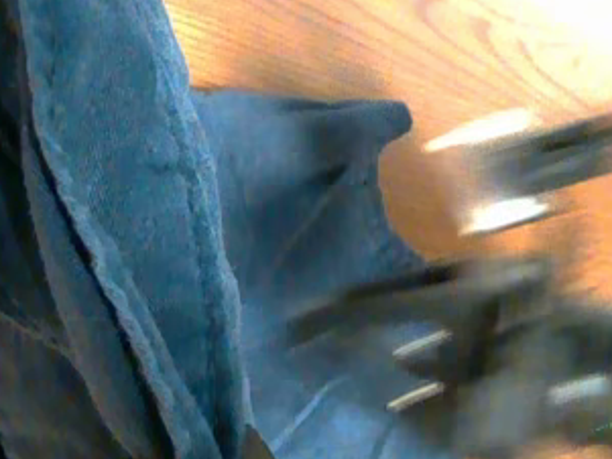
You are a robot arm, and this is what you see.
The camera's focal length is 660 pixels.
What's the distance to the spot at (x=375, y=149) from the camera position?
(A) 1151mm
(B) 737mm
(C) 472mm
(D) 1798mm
(C)

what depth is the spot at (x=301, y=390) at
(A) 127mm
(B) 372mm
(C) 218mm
(B)

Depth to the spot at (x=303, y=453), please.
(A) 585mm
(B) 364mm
(B)

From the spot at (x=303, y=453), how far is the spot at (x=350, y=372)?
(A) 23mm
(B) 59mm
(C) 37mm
(B)

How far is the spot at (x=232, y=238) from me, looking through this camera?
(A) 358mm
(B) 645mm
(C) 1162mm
(A)

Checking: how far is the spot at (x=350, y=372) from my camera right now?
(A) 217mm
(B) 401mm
(B)

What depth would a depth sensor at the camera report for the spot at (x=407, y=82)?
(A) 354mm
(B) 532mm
(B)

